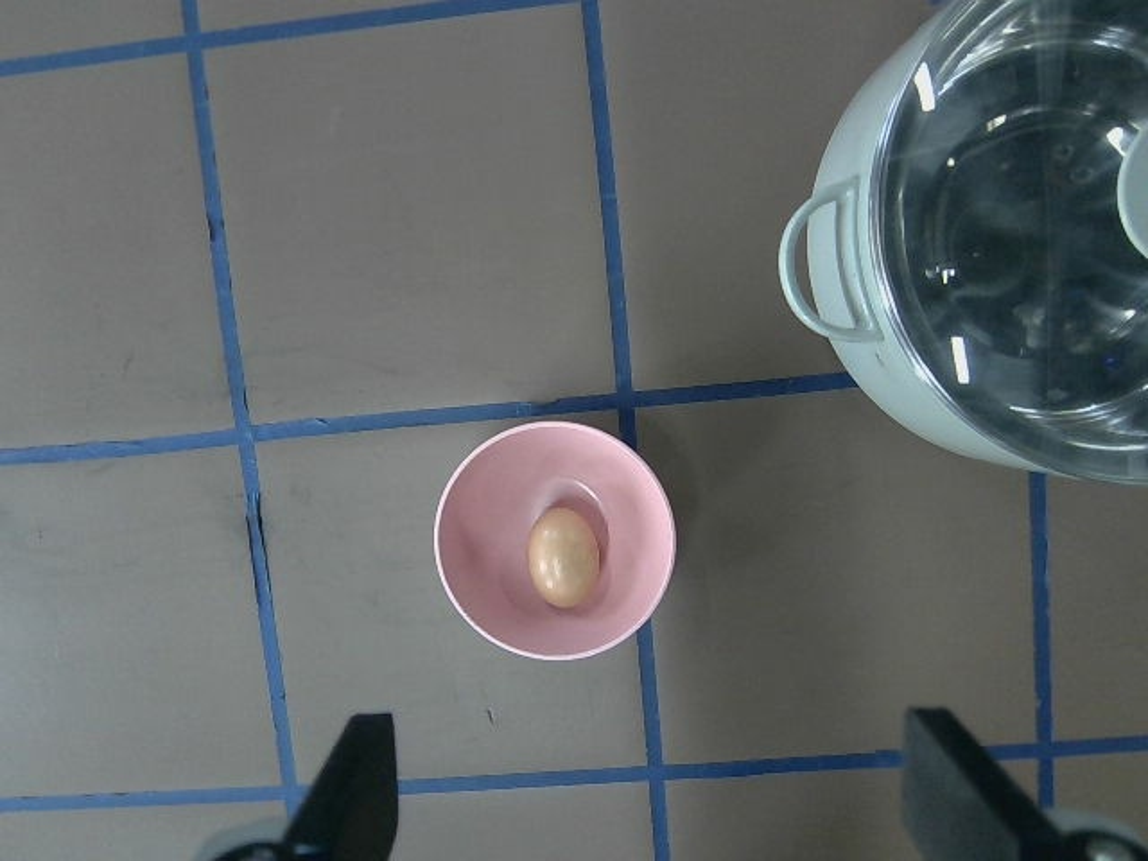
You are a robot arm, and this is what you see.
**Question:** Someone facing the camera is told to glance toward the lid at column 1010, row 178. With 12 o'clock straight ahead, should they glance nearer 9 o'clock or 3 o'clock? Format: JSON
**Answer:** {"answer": "9 o'clock"}

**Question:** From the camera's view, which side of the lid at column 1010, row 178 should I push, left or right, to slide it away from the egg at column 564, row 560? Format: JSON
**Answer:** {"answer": "left"}

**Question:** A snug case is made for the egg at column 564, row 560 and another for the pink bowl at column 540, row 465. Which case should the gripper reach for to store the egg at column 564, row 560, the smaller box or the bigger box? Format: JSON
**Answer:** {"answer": "the smaller box"}

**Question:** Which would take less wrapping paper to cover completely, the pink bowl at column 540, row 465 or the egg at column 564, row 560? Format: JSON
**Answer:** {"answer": "the egg"}

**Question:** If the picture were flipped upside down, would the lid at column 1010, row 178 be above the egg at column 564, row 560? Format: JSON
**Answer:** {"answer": "no"}

